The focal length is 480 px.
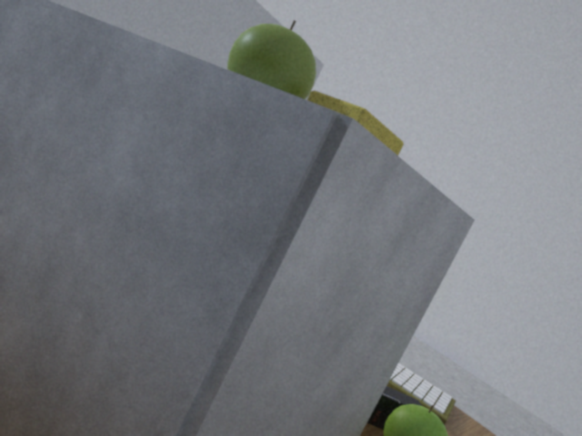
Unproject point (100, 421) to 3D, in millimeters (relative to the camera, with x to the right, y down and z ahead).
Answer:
(-108, 115, 272)

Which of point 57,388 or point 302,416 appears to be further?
point 302,416

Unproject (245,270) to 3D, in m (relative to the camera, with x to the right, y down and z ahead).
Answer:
(-0.022, 0.026, 0.237)

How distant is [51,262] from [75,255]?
24mm

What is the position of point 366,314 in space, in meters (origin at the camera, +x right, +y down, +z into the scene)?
(0.056, 0.072, 0.358)

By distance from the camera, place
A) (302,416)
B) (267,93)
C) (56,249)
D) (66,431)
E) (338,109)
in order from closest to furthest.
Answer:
(267,93) → (66,431) → (56,249) → (302,416) → (338,109)

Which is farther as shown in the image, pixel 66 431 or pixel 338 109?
pixel 338 109

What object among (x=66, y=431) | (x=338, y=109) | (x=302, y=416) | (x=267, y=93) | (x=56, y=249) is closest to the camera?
(x=267, y=93)

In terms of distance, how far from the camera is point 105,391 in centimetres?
27.3

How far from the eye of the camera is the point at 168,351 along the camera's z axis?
0.834ft

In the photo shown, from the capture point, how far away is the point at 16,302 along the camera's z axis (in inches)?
13.01

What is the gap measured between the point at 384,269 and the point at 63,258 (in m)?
0.217

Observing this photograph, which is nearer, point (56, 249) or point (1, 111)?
point (56, 249)

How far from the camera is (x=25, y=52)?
0.376 meters

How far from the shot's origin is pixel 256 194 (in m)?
0.241

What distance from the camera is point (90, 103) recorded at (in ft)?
1.061

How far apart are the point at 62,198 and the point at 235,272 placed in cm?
15.6

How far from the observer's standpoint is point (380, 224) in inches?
11.98

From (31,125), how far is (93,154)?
81mm

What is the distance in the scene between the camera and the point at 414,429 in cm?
55.5

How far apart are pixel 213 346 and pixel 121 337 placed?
0.220 feet

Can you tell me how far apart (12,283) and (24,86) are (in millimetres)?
151

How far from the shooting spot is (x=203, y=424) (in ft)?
0.793
